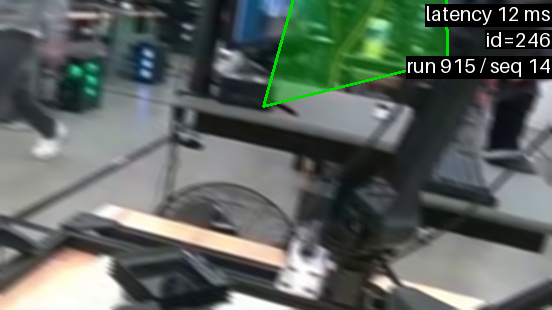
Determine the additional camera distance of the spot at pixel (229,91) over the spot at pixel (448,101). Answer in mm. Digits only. 611
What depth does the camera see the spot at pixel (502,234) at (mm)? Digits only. 1129
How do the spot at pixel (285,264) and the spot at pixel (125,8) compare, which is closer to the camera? spot at pixel (285,264)
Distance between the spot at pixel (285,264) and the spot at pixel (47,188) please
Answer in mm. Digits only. 2990
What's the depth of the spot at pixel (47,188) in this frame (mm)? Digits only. 3449
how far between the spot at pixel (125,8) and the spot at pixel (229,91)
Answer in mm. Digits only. 5008
